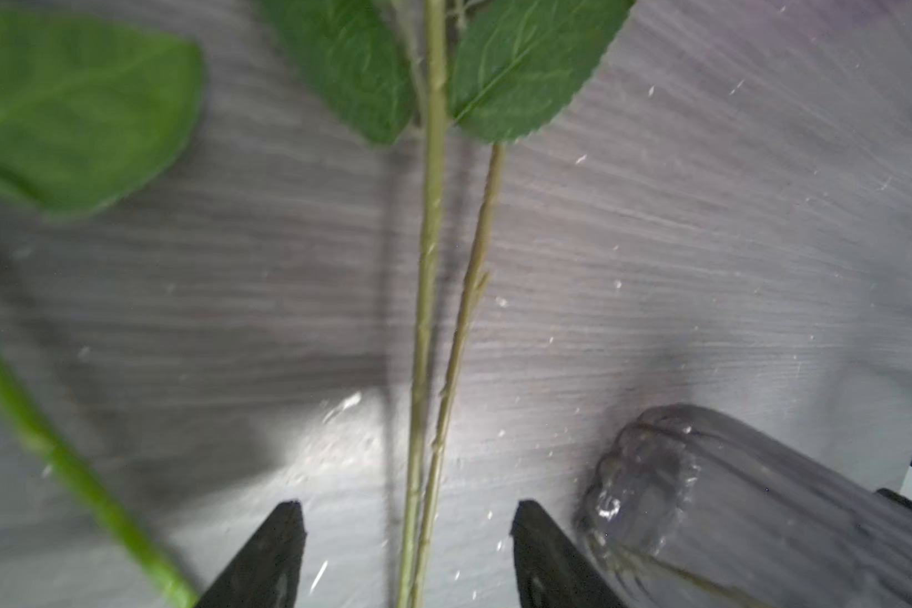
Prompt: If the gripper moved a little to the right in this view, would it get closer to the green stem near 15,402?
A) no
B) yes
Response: A

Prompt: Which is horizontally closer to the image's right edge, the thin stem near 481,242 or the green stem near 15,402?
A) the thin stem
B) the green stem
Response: A

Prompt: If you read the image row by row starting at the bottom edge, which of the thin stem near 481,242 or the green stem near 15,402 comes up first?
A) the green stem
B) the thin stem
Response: A

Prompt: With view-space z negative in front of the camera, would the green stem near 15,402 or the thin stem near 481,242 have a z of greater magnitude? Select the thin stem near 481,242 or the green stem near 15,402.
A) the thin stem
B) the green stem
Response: A

